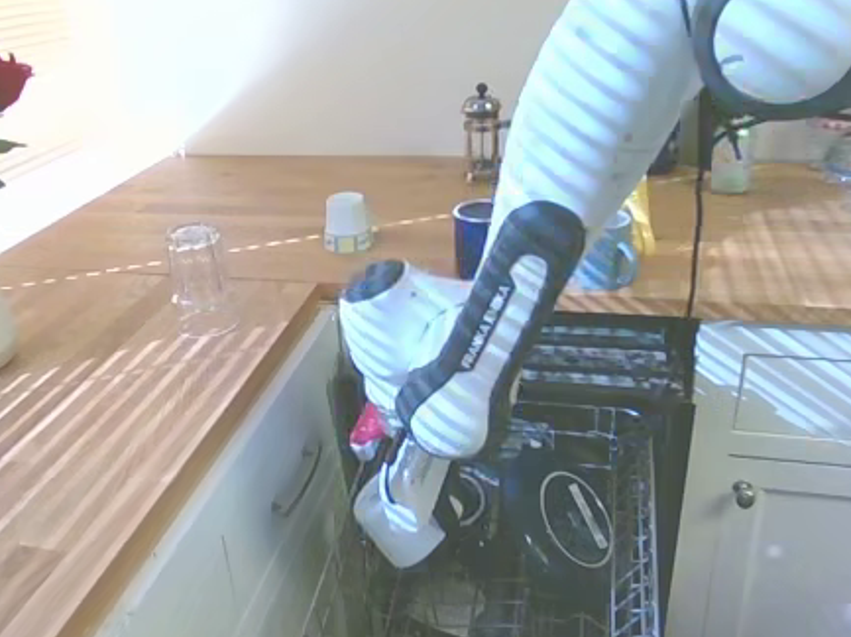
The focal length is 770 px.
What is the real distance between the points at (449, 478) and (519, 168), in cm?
41.9
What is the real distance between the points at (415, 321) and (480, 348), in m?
0.121
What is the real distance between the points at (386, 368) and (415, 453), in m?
0.106
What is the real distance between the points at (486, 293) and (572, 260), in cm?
7.4
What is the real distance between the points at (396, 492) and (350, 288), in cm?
20.6
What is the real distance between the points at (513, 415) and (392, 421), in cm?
16.8
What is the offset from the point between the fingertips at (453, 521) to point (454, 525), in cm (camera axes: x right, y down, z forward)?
0.1, 0.0, -1.3
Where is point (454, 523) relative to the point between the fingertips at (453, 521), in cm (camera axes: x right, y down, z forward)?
0.0, -0.3, -1.7
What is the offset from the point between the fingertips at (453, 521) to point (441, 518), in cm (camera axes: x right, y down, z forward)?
-1.5, -1.0, -1.7
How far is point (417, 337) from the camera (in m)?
0.741
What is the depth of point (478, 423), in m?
0.643
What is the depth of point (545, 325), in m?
0.606
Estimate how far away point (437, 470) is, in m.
0.829
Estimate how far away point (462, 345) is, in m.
0.633
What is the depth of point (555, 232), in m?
0.575
